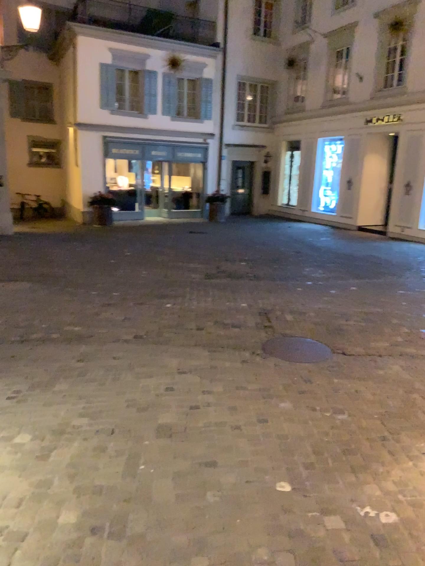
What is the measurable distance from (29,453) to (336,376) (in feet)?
8.71

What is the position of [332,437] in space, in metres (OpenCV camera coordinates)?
(0.82, 1.10, 3.20)

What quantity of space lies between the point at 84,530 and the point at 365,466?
1676 mm

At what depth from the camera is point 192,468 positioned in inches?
111

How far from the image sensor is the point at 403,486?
2.70 meters

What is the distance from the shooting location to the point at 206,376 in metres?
4.21

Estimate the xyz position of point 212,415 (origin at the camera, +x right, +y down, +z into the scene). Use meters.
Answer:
(0.01, 1.03, 3.48)

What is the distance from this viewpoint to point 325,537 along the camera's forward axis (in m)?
2.29

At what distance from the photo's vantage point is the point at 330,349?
16.2 ft

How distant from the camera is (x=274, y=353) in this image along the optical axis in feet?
15.8

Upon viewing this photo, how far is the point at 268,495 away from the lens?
2.59 meters

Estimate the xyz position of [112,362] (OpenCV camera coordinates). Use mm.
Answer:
(-928, 807, 4418)

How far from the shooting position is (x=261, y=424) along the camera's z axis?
337 centimetres

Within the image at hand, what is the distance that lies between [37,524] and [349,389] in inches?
105

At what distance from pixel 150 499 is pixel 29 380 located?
192cm

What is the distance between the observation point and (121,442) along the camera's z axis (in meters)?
3.07
